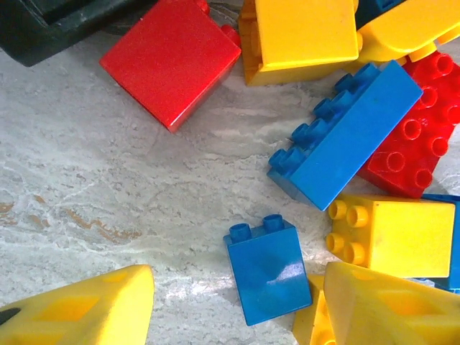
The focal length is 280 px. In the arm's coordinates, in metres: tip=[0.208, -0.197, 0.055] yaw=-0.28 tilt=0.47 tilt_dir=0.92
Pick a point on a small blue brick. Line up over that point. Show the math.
Small blue brick: at (269, 269)
Going straight down, the gripper lands at: (225, 253)
Offset right in the image ≈ 0.019 m
Offset up in the image ≈ -0.008 m
Image right, in the arm's axes = (cos(yaw), sin(yaw)) = (cos(-0.28), sin(-0.28)) = (0.961, -0.276)
Image up, in the arm's axes = (-sin(yaw), cos(yaw)) = (0.276, 0.961)
Move = offset right · image right + offset up · image up = 0.019 · (0.961, -0.276) + (-0.008) · (0.276, 0.961) = (0.016, -0.013) m
Target = tip + move = (0.208, -0.197) + (0.016, -0.013) = (0.224, -0.210) m
Distance to move = √(0.016² + (-0.013)²) = 0.021 m
Lined up before moving (within 0.02 m)? 0.021 ≥ 0.02, so no
